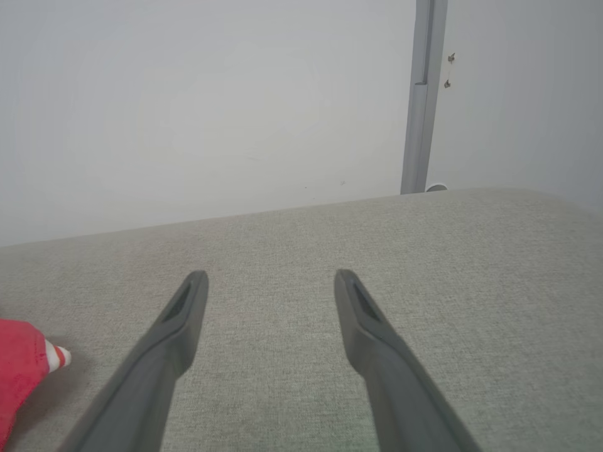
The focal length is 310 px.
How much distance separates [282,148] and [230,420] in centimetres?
41.9

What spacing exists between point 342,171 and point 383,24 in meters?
0.22

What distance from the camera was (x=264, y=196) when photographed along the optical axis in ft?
1.83

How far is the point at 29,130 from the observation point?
1.439ft

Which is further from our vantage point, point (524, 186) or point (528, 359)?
point (524, 186)

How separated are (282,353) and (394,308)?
86 mm

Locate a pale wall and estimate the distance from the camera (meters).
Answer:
[145, 113], 0.455 meters

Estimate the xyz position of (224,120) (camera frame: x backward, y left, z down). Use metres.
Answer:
(-0.479, 0.121, -0.167)

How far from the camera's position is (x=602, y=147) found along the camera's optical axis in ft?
2.12

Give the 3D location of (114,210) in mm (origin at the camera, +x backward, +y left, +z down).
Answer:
(-531, 342, -28)

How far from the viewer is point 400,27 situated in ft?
1.48

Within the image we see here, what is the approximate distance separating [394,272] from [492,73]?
475 millimetres

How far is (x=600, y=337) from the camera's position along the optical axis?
20.6cm

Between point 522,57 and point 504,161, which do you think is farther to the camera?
point 504,161

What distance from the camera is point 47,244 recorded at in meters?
0.37

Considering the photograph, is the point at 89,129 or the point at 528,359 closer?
the point at 528,359

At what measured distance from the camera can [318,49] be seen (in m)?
0.45

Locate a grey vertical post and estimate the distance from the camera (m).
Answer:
(422, 100), 0.557 m

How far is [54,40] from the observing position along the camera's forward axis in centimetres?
38.5
